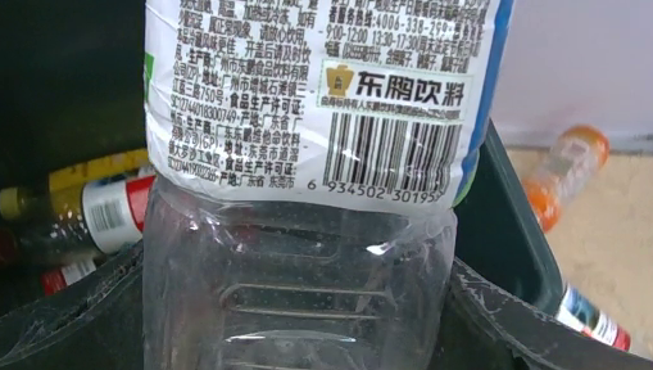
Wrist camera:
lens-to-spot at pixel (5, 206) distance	0.469 meters
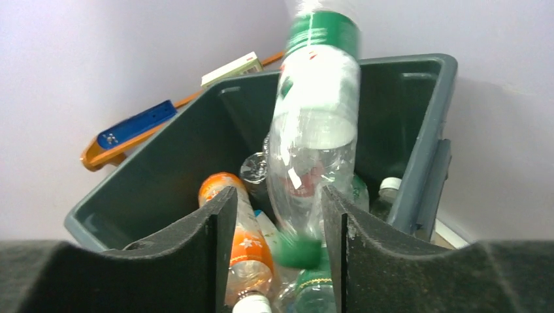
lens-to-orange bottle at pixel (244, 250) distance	0.254 meters
